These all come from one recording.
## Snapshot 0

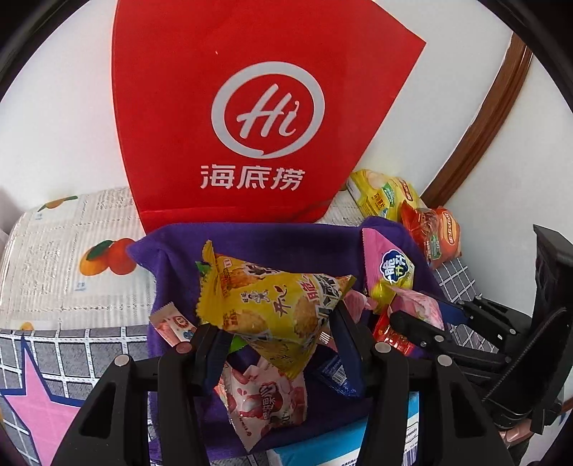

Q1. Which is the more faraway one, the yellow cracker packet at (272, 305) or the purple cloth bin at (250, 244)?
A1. The purple cloth bin.

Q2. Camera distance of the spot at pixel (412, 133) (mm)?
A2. 350 mm.

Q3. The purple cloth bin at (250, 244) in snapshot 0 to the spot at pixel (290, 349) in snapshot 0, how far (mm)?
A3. 149 mm.

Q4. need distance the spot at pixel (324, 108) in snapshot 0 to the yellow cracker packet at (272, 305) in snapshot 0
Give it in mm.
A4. 147 mm.

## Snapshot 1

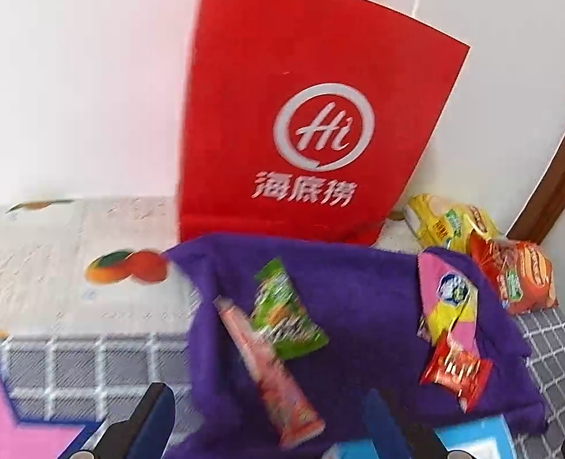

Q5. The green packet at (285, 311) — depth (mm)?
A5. 268 mm.

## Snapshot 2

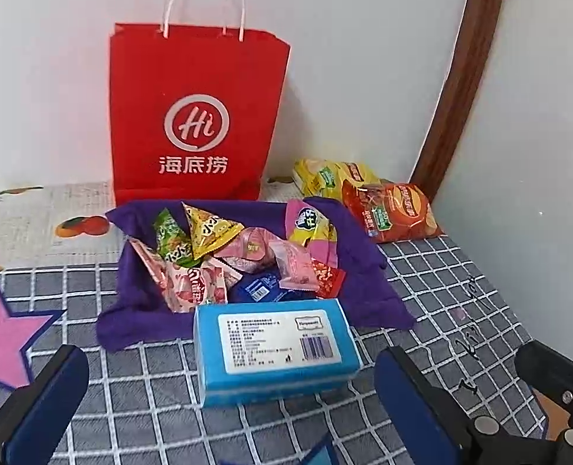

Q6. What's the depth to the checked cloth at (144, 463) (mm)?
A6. 253 mm.

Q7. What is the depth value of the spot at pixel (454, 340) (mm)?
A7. 464 mm.

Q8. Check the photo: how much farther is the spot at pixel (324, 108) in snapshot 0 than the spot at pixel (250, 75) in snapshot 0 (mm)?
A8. 35 mm.

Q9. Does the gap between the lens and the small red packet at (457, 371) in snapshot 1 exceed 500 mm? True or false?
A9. False.

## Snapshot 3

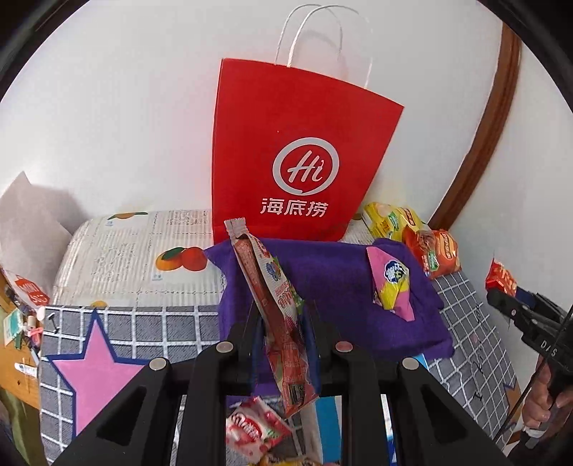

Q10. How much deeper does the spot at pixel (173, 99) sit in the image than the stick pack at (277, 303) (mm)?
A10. 139 mm.

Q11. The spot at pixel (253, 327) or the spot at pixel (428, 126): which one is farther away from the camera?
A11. The spot at pixel (428, 126).

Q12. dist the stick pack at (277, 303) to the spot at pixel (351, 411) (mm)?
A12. 61 mm.

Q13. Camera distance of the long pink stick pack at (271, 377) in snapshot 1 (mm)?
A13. 239 mm.

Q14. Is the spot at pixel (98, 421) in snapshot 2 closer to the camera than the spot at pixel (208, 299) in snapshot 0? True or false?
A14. False.

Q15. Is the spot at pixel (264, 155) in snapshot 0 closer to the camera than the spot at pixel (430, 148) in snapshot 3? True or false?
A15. True.

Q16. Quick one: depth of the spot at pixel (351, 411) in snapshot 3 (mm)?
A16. 45 mm.

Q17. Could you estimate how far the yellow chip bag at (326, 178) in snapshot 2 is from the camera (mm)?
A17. 628 mm.

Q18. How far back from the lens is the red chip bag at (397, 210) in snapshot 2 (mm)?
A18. 609 mm.

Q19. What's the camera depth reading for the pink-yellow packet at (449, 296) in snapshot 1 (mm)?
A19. 316 mm.

